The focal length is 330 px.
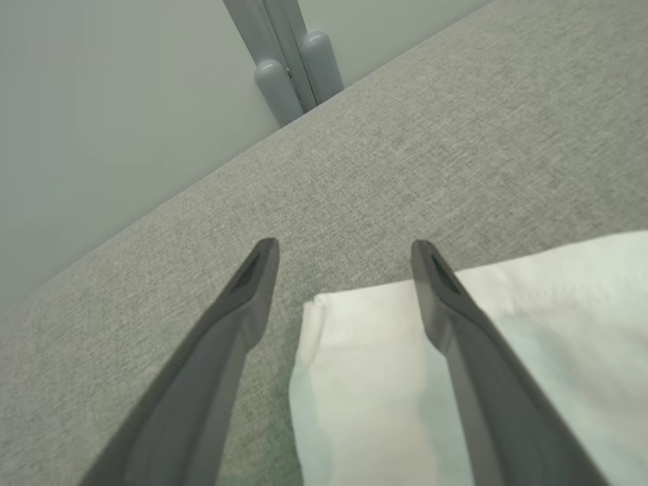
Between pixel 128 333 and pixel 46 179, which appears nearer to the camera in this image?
pixel 128 333

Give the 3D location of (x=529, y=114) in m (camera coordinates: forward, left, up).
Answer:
(0.129, -0.084, 0.053)

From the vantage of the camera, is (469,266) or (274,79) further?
(274,79)

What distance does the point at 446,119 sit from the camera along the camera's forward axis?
142 mm

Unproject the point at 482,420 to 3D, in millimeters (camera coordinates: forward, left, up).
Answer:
(61, -30, -33)

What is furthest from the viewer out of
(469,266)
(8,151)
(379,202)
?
(8,151)

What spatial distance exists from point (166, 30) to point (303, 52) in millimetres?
161

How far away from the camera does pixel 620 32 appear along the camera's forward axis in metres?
0.139

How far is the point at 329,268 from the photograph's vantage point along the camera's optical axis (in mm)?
122

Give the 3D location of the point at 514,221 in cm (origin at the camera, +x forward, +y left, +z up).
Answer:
(11.0, -6.5, 0.7)

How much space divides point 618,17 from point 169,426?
0.779ft

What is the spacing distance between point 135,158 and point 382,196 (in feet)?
1.303

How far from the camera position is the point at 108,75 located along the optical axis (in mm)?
330

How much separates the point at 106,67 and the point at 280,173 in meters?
0.294

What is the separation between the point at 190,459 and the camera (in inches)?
2.21

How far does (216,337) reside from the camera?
0.240ft

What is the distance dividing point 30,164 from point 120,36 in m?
0.182

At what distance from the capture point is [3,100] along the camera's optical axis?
0.995 ft

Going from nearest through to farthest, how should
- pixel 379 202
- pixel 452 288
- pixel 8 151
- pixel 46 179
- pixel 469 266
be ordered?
1. pixel 452 288
2. pixel 469 266
3. pixel 379 202
4. pixel 8 151
5. pixel 46 179

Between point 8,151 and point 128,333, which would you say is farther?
point 8,151

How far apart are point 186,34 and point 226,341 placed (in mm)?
373

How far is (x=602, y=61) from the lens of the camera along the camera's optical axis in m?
0.132

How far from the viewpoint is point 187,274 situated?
0.142 m
